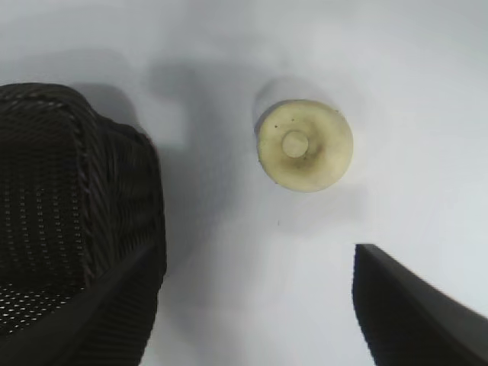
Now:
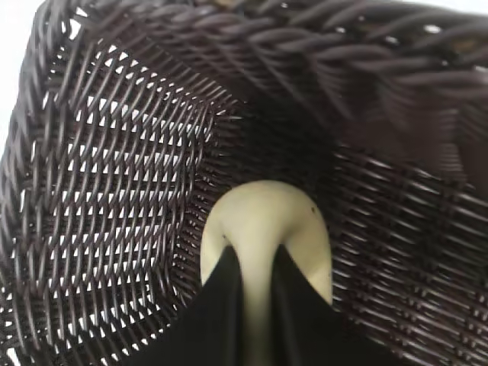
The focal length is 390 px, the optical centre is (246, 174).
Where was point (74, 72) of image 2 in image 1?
out of view
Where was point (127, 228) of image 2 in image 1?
out of view
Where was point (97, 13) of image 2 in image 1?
out of view
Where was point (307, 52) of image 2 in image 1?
moved
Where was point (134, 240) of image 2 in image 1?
out of view
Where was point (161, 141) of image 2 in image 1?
out of view
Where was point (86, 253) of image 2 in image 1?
out of view
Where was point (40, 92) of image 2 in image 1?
out of view
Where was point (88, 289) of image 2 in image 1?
out of view
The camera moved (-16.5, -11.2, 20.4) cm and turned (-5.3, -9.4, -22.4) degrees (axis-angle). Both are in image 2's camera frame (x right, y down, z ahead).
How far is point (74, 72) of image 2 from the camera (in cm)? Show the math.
Same point in image 1: out of view, so can't triangulate
Depth ≈ 15.8 cm
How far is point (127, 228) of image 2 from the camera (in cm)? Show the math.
Same point in image 1: out of view, so can't triangulate
Depth ≈ 20.8 cm
